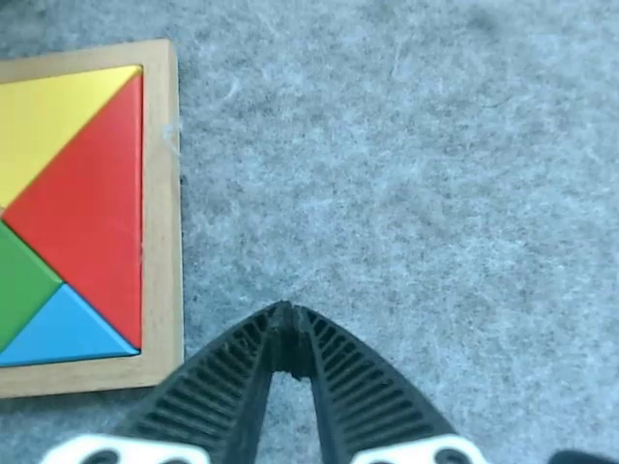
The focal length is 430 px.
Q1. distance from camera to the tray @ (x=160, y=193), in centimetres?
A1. About 14.1 centimetres.

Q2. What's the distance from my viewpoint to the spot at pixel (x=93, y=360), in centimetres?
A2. 13.0 centimetres, roughly.

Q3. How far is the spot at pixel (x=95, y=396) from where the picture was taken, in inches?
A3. I'd say 5.4 inches.

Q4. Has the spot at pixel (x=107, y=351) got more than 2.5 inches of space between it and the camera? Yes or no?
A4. yes

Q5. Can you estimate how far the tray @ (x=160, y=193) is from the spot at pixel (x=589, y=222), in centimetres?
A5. I'd say 13.7 centimetres.

